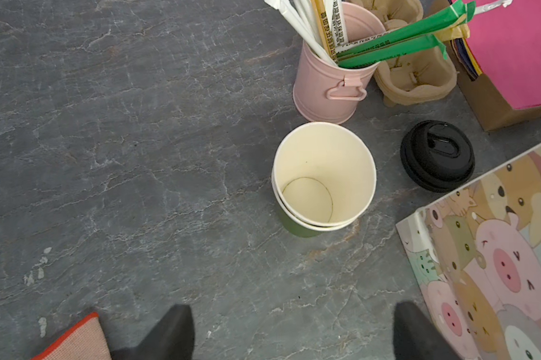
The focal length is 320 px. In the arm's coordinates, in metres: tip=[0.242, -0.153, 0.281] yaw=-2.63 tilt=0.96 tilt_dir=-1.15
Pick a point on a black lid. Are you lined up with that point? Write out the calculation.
Black lid: at (437, 155)
Where the gripper would land if it went straight down: (253, 323)
Gap right in the image ≈ 0.216 m
Gap up in the image ≈ 0.172 m
Image right, in the arm's axes = (cos(yaw), sin(yaw)) = (cos(-2.63), sin(-2.63)) = (-0.872, -0.490)
Image up, in the arm's axes = (-sin(yaw), cos(yaw)) = (0.490, -0.872)
Move = gap right × image right + gap up × image up = 0.216 × (-0.872, -0.490) + 0.172 × (0.490, -0.872) = (-0.104, -0.256) m
Goal = tip + move = (0.242, -0.153) + (-0.104, -0.256) = (0.138, -0.409) m
Length of the move = √((-0.104)² + (-0.256)²) = 0.276 m
Lined up (within 0.02 m)? 0.276 ≥ 0.02, so no
